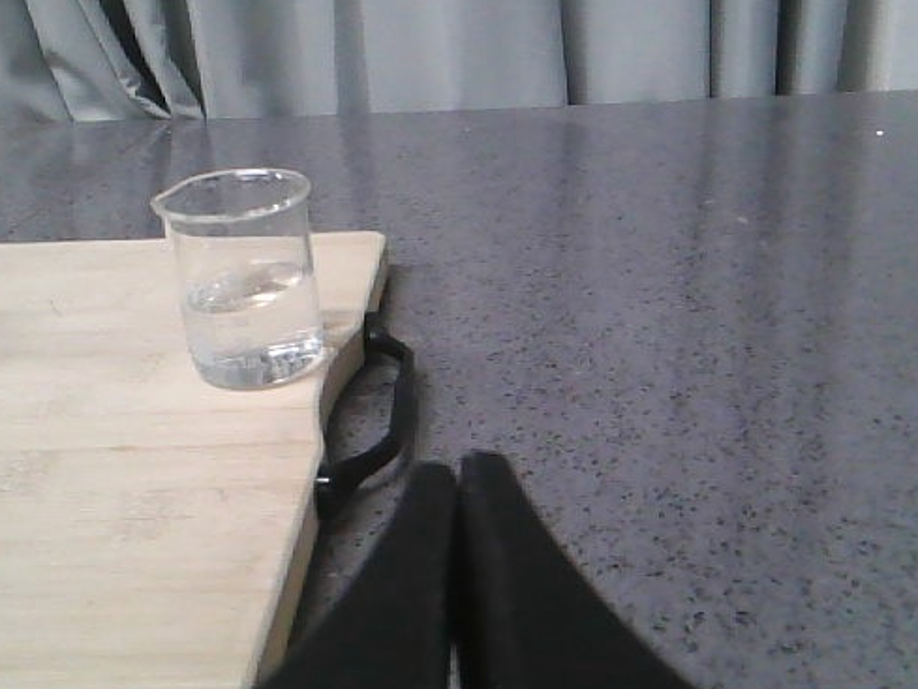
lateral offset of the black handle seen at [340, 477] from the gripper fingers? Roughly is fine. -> left: 3 centimetres
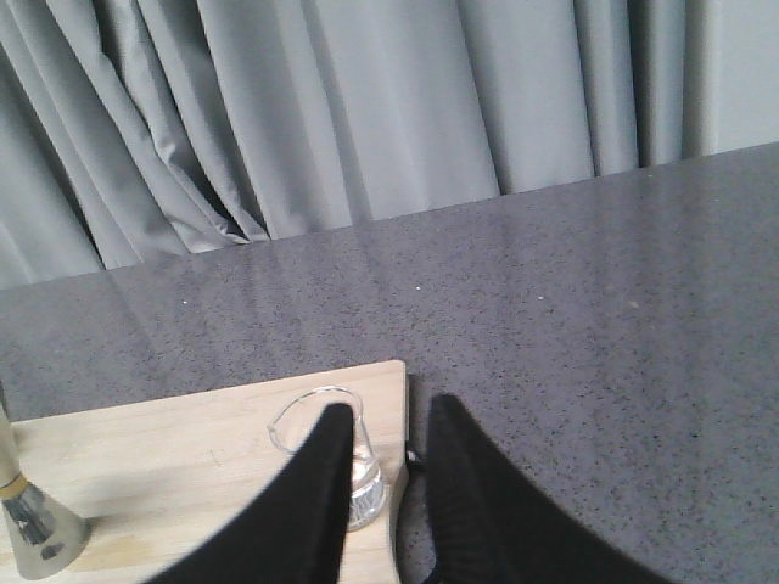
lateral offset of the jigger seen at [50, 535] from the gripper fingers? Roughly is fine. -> left: 19 centimetres
